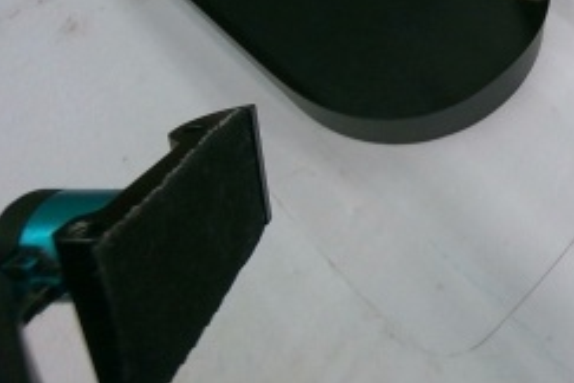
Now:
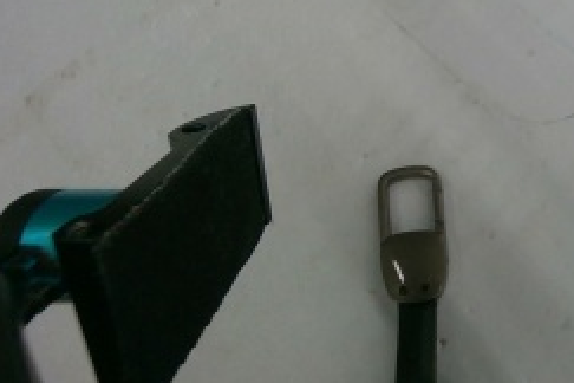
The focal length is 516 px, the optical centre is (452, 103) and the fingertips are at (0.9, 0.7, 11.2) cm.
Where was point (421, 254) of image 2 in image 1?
out of view
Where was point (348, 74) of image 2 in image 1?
[285, 310]
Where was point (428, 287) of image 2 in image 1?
out of view
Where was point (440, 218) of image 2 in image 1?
out of view
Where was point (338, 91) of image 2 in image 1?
[276, 327]
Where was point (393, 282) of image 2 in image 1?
out of view
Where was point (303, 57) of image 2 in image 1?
[246, 295]
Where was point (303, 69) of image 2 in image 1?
[246, 307]
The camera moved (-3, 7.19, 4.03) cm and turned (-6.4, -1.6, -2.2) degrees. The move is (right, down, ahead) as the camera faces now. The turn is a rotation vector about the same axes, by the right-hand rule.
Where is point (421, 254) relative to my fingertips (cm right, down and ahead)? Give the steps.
Same point in image 1: out of view, so can't triangulate
Depth ≈ 15.7 cm
Right of the camera = (x − centre x) × depth ÷ focal length = (421 − 452) × 15.7 ÷ 516 = -0.9 cm
Down from the camera = (y − centre y) × depth ÷ focal length = (254 − 103) × 15.7 ÷ 516 = 4.6 cm
Offset = (right, down, depth) − fingertips = (-0.9, 4.6, 15.7) − (0.9, 0.7, 11.2) = (-1.8, 3.9, 4.5) cm
Between the fingers? no
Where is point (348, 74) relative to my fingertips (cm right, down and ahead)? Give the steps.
Same point in image 1: (285, 310)
Lens distortion: small
With the camera's turn undone = (285, 310) rotated by (6.4, 1.6, 2.2) degrees = (300, 238)
Shift in y = 238 − 74 = 164 px
Pixels from centre = 238 − 103 = 135 px
Depth = (focal length × move down − pixels from centre × move ahead) ÷ shift = (516 × 7.19 − 135 × 4.03) ÷ 164 = (3710.04 − 544.05) ÷ 164 = 3165.99 ÷ 164 = 19.3 cm
Right of the camera = (x − centre x) × depth ÷ focal length = (348 − 452) × 19.3 ÷ 516 = -3.9 cm
Down from the camera = (y − centre y) × depth ÷ focal length = (74 − 103) × 19.3 ÷ 516 = -1.1 cm
Offset = (right, down, depth) − fingertips = (-3.9, -1.1, 19.3) − (0.9, 0.7, 11.2) = (-4.8, -1.8, 8.1) cm
Between the fingers? no
